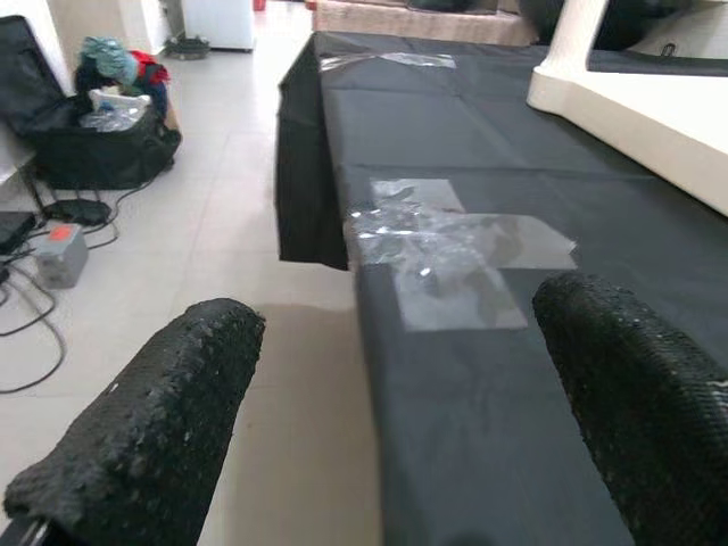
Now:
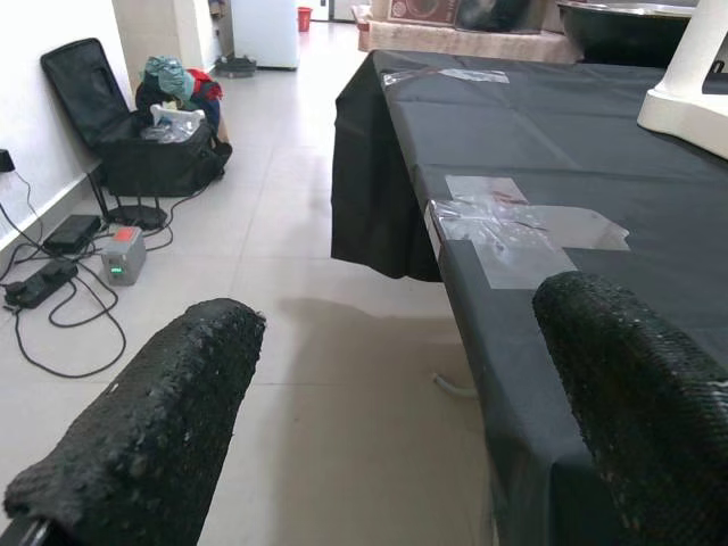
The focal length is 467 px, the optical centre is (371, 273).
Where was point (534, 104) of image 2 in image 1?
[481, 91]
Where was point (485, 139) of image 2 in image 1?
[423, 133]
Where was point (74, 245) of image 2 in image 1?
[5, 245]
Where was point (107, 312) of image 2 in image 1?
[43, 318]
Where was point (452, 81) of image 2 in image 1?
[393, 66]
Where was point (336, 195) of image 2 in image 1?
[280, 190]
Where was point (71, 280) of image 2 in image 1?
[1, 285]
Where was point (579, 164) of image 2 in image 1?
[525, 161]
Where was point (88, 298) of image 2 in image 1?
[21, 304]
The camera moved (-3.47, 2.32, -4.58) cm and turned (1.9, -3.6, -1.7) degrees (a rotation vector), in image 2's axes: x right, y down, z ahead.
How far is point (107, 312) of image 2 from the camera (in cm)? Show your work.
Same point in image 1: (43, 318)
Lens distortion: small
Without the rotation = (43, 318) rotated by (-1.9, 3.6, 1.7) degrees = (83, 323)
Shift in x = 83 - 107 = -24 px
Pixels from centre = 83 - 371 = -288 px
Depth = (focal length * move right - pixels from centre * move ahead) / shift = (467 * (-3.47) - (-288) * (-4.58)) / (-24) = (-1620.49 - 1319.04) / (-24) = -2939.53 / (-24) = 122.5 cm
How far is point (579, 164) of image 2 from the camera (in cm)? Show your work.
Same point in image 1: (525, 161)
Lens distortion: small
Without the rotation = (525, 161) rotated by (-1.9, 3.6, 1.7) degrees = (560, 180)
Shift in x = 560 - 579 = -19 px
Pixels from centre = 560 - 371 = 189 px
Depth = (focal length * move right - pixels from centre * move ahead) / shift = (467 * (-3.47) - 189 * (-4.58)) / (-19) = (-1620.49 - (-865.62)) / (-19) = -754.87 / (-19) = 39.7 cm
